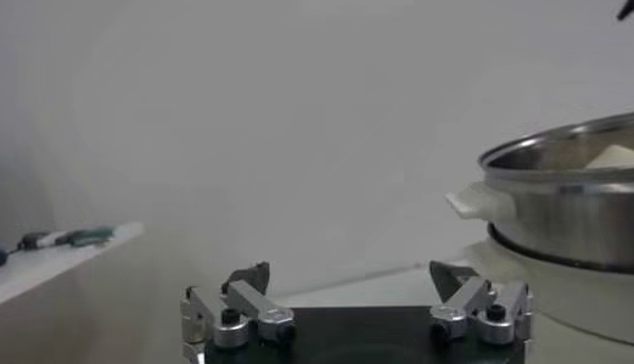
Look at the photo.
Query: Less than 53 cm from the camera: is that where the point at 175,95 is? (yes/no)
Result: No
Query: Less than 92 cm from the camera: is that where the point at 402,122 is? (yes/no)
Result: Yes
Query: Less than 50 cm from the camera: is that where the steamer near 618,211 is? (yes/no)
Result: Yes
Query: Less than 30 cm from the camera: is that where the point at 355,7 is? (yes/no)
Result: No
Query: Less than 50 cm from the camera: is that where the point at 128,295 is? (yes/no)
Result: No
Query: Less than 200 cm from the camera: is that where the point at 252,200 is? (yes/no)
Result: Yes
